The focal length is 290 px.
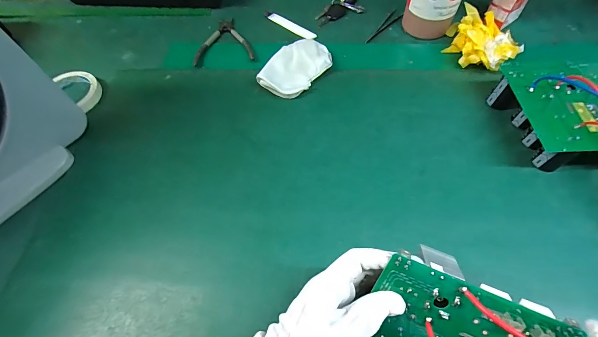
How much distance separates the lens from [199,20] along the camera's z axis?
0.601 meters

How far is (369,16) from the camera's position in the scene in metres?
0.591

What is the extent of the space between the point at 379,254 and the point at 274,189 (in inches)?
7.76

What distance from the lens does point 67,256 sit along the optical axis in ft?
1.206

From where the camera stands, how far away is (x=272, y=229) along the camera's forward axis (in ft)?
1.270

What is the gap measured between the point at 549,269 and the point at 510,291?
0.058 metres

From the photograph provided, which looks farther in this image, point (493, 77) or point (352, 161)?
point (493, 77)

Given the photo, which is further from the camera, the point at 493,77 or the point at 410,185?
the point at 493,77

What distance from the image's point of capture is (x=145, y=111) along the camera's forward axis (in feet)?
1.624

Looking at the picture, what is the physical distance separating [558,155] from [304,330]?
388 mm

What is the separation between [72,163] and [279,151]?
1.008ft

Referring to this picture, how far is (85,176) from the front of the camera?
1.378ft

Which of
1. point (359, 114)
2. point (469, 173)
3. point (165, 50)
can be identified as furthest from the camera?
point (165, 50)

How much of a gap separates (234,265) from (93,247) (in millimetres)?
180

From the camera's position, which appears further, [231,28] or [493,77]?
[231,28]

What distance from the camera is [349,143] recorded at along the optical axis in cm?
43.6

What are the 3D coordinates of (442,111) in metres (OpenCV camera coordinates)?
(0.226, -0.090, 0.464)

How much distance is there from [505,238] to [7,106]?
2.066 feet

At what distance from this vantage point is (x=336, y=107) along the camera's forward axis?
0.472 m

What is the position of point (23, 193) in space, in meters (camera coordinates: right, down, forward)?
(-0.396, 0.035, 0.423)

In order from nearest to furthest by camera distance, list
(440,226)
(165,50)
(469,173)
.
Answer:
(440,226), (469,173), (165,50)

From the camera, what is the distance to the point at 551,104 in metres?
0.393

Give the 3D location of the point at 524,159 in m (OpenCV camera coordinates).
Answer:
(0.318, -0.013, 0.415)
